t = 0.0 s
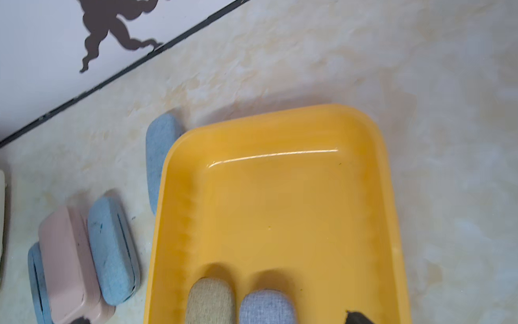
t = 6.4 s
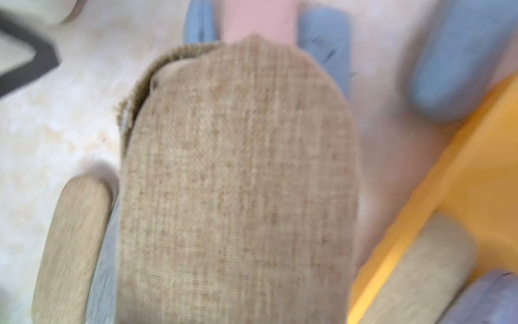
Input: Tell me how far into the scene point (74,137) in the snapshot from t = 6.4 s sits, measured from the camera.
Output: Around 300 millimeters.
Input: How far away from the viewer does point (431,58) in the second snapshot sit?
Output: About 288 millimeters.
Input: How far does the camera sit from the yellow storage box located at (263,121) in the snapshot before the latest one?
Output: The camera is 325 millimeters from the yellow storage box located at (263,121) in the snapshot before the latest one.
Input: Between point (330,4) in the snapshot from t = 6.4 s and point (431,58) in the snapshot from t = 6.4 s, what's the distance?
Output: Just about 124 millimeters.
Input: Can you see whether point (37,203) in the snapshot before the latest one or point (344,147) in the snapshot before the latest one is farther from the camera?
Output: Point (37,203) in the snapshot before the latest one is the more distant one.
